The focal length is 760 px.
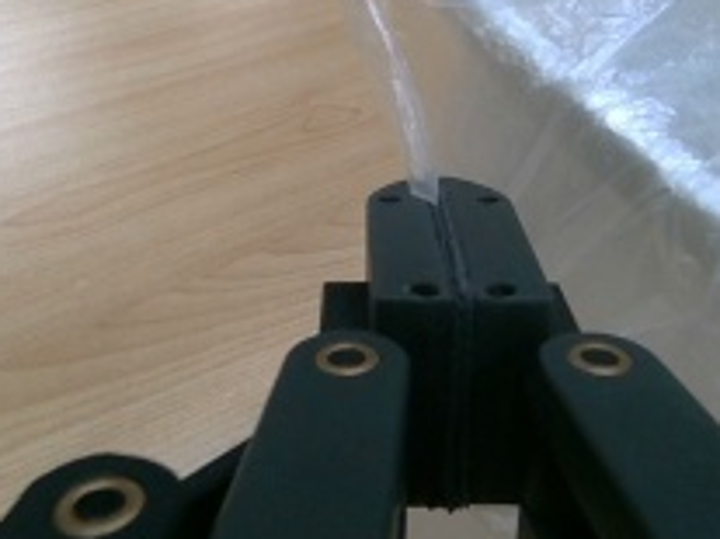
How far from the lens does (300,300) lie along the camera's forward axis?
0.263 metres

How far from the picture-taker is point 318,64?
1.179ft

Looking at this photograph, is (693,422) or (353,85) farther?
(353,85)

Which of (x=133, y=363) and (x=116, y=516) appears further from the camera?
(x=133, y=363)

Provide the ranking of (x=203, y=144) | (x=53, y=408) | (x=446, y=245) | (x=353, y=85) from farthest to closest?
(x=353, y=85)
(x=203, y=144)
(x=53, y=408)
(x=446, y=245)

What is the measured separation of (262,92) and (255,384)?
0.499 feet

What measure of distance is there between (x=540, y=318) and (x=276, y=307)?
7.13 inches

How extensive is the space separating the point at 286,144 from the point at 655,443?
0.268 meters

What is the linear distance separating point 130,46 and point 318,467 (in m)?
0.319

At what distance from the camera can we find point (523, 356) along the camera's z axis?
0.087m

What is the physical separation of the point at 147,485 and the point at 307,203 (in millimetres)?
238

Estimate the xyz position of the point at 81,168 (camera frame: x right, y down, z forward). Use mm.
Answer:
(-104, -38, 287)

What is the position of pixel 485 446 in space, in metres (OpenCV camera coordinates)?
(0.015, 0.021, 0.089)

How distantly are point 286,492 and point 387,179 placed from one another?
0.261m

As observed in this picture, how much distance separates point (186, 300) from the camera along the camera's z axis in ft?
0.837

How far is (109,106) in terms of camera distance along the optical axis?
31.4cm

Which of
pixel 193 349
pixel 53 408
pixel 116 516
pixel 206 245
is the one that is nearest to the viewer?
pixel 116 516

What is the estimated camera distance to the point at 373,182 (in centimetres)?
31.2

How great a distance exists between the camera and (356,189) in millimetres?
306

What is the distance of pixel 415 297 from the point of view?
0.281ft

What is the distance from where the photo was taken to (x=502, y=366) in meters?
0.087

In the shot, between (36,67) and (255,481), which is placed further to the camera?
(36,67)

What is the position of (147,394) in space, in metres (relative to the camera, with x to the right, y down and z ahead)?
(-0.064, 0.038, 0.230)
